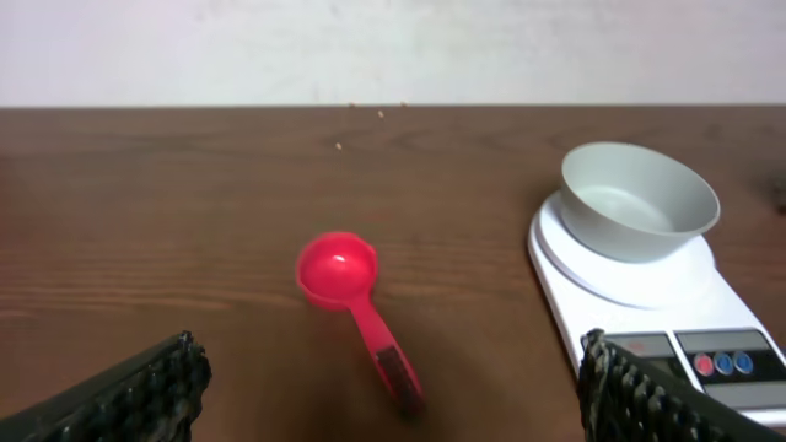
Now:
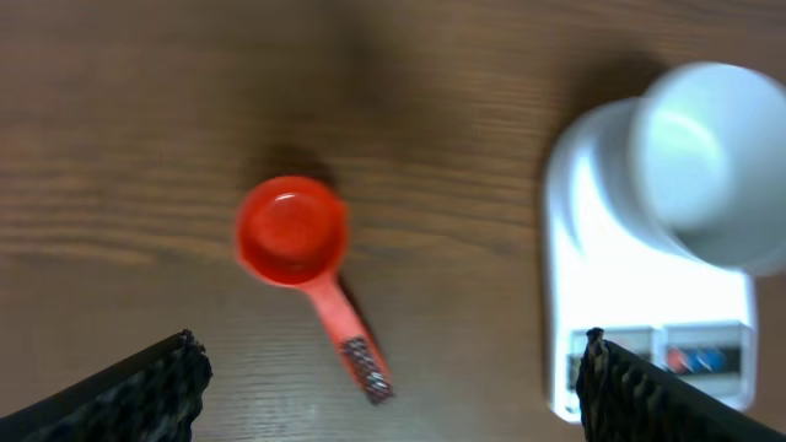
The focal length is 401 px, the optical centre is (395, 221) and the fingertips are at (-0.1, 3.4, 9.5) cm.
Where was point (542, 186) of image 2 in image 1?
[529, 253]
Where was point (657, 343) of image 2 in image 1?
[677, 347]
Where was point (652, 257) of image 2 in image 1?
[634, 273]
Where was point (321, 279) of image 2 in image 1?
[359, 298]
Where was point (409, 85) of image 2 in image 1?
[417, 205]
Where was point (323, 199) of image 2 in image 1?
[361, 248]
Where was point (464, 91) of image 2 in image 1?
[456, 206]
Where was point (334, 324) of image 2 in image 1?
[371, 334]
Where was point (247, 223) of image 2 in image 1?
[305, 262]
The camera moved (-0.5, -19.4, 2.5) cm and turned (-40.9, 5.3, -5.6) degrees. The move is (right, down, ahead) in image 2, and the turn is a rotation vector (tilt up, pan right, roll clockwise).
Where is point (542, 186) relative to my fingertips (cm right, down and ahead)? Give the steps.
In image 1: (529, 253)
Lens distortion: small
Corrected for the turn = (529, 253) rotated by (40.9, -5.3, 5.6) degrees = (524, -54)
Disparity in y = -54 - 186 = -240 px
Pixels from centre = -54 - 221 = -275 px
Depth = (focal length * move down - pixels from centre * move ahead) / disparity = (401 * (-19.4) - (-275) * 2.5) / (-240) = (-7779.4 - (-687.5)) / (-240) = -7091.9 / (-240) = 29.5 cm
Right of the camera = (x - centre x) * depth / focal length = (542 - 395) * 29.5 / 401 = 10.8 cm
Down from the camera = (y - centre y) * depth / focal length = (186 - 221) * 29.5 / 401 = -2.6 cm
From the fingertips = (right, down, depth) - fingertips = (10.8, -2.6, 29.5) - (-0.1, 3.4, 9.5) = (10.9, -6.0, 20.0) cm
Between the fingers? no
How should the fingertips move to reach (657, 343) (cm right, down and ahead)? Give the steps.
In image 1: (677, 347)
Lens distortion: small
Corrected for the turn = (677, 347) rotated by (40.9, -5.3, 5.6) degrees = (630, 74)
Disparity in y = 74 - 343 = -269 px
Pixels from centre = 74 - 221 = -147 px
Depth = (focal length * move down - pixels from centre * move ahead) / disparity = (401 * (-19.4) - (-147) * 2.5) / (-269) = (-7779.4 - (-367.5)) / (-269) = -7411.9 / (-269) = 27.6 cm
Right of the camera ~ 18.3 cm
Down from the camera ~ 8.5 cm
From the fingertips = (right, down, depth) - fingertips = (18.3, 8.5, 27.6) - (-0.1, 3.4, 9.5) = (18.4, 5.1, 18.1) cm
Between the fingers? no
